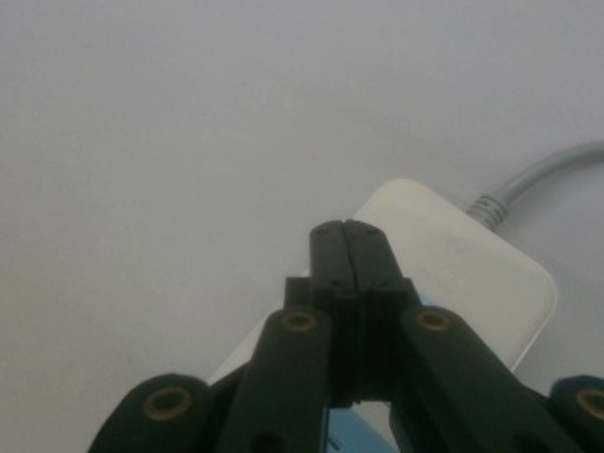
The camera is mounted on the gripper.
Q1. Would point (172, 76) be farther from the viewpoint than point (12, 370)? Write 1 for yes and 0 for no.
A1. 1

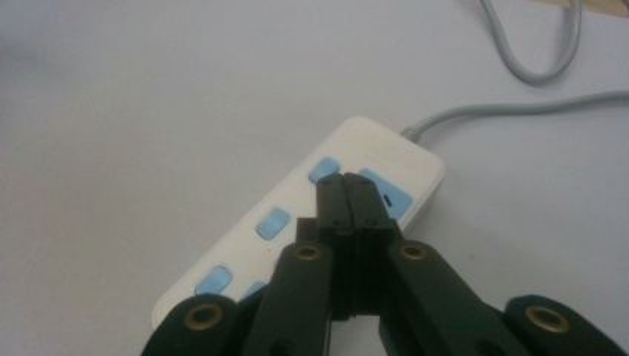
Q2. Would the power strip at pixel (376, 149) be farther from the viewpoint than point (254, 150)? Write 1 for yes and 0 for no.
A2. 0

